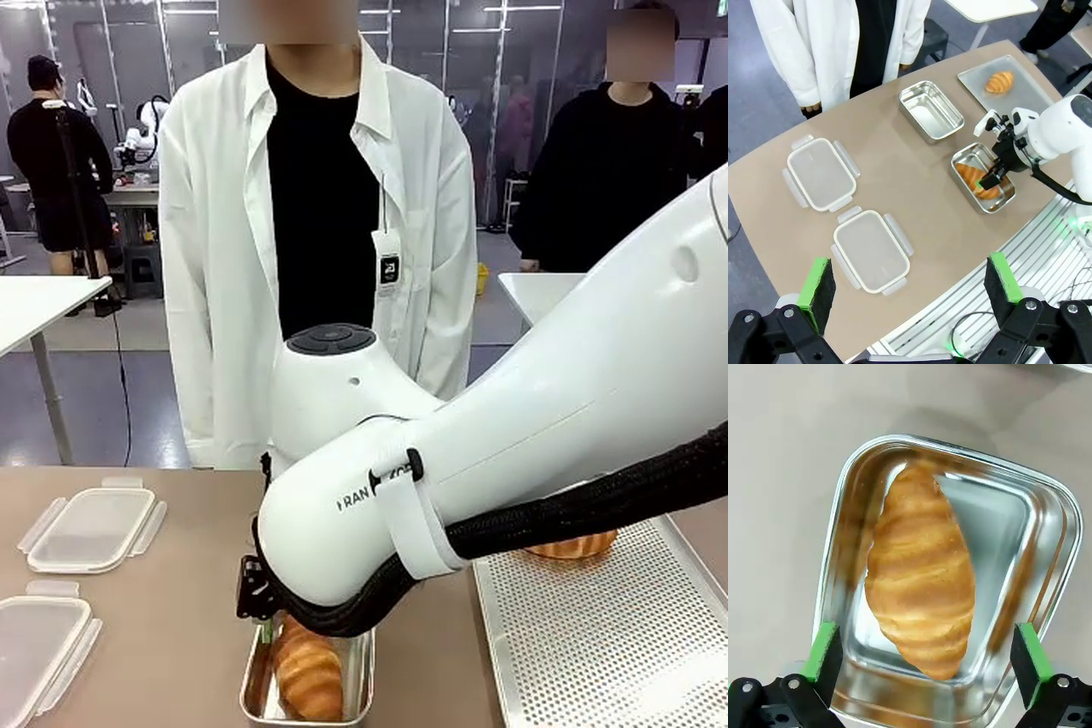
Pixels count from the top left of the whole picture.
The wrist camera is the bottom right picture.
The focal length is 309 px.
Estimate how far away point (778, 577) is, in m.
0.223
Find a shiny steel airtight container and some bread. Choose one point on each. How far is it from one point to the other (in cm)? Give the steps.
Shiny steel airtight container: at (1046, 532), depth ≈ 17.8 cm
Bread: at (919, 576), depth ≈ 16.9 cm
Difference across the image ≈ 7.9 cm
Depth difference = 17.8 − 16.9 = 0.9 cm
Distance = √(difference across the image² + depth difference²) = √(7.9² + 0.9²) = 8.0 cm
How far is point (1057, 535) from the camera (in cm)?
16.4
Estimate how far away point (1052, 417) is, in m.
0.183
